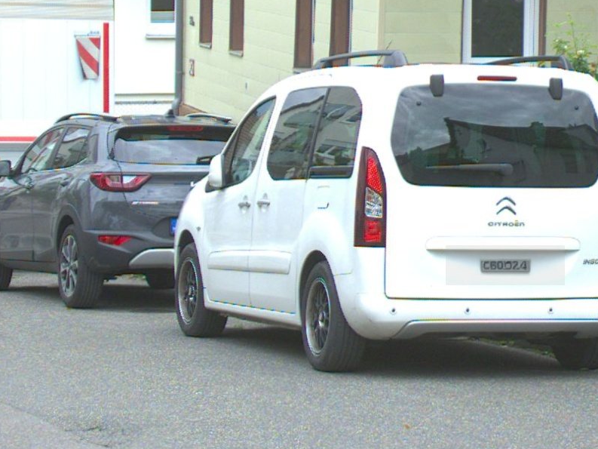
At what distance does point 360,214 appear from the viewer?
47.4 feet

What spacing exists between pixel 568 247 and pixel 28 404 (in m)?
3.11

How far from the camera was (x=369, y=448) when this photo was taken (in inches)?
453

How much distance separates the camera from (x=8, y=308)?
20176mm

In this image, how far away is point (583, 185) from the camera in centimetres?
1428

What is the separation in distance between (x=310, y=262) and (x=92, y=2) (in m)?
10.5

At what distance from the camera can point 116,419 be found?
12.9 metres

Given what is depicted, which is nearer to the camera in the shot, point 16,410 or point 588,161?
point 16,410

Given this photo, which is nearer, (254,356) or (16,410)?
(16,410)

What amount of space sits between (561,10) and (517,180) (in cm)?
1125

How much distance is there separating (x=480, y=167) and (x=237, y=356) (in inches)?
99.3

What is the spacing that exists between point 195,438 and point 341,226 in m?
2.84

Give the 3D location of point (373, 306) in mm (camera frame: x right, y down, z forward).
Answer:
(409, 447, 14173)

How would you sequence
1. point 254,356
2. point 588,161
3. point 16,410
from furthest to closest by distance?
point 254,356 → point 588,161 → point 16,410

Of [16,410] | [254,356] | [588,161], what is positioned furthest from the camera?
[254,356]

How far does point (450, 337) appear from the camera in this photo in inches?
558

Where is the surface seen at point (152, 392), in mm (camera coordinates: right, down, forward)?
(-780, 889, 13878)

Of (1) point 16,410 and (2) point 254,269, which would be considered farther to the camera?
(2) point 254,269

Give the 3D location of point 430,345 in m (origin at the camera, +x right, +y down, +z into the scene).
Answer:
(0.73, 0.67, 14.30)

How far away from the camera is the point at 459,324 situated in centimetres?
1416

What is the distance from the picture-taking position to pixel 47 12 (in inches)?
984

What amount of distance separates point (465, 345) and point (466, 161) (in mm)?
1042

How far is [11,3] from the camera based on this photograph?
2483cm
